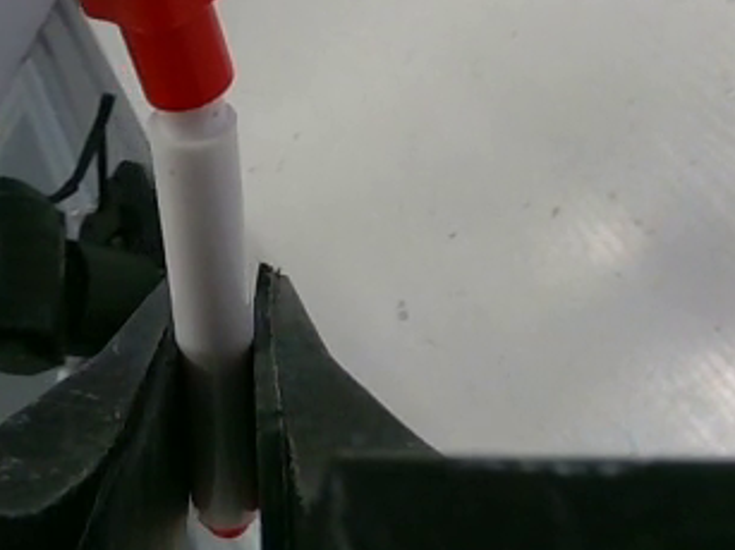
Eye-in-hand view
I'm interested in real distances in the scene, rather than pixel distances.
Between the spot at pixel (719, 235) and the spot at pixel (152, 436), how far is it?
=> 285 millimetres
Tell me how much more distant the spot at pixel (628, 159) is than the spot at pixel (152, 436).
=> 275 millimetres
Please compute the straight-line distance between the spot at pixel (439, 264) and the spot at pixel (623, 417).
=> 102 millimetres
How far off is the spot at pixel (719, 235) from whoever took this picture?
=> 331 millimetres
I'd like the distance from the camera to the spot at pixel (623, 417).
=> 348 millimetres
